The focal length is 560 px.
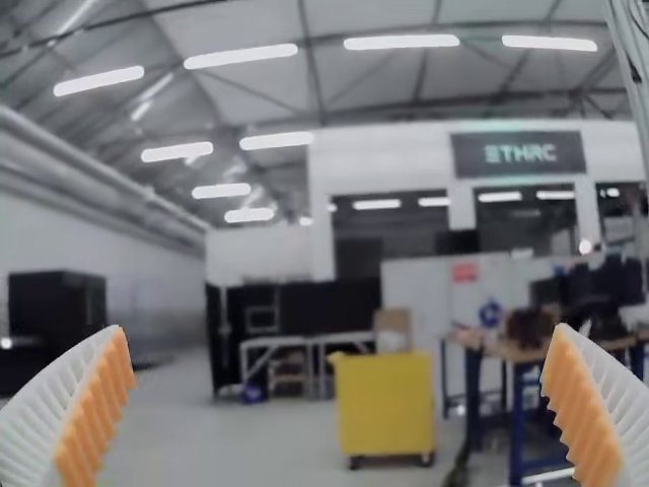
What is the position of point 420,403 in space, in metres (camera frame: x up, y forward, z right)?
(-1.101, 4.010, 0.657)

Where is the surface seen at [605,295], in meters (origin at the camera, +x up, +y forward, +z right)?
(-0.260, 3.214, 1.772)

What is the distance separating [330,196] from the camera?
18.925 feet

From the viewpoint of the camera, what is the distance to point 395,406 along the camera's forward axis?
13.253 feet

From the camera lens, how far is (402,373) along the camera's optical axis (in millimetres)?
4057

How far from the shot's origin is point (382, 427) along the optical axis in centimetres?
403.9

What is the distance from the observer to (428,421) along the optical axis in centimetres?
398.4

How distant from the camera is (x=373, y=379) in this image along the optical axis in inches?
161.08

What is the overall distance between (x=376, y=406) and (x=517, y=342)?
131.0cm

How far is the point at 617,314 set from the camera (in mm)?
3130

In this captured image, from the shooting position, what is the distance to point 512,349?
3197 millimetres

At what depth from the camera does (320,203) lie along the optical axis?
5778 millimetres

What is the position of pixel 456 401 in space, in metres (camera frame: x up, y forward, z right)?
(-1.474, 5.377, 1.260)
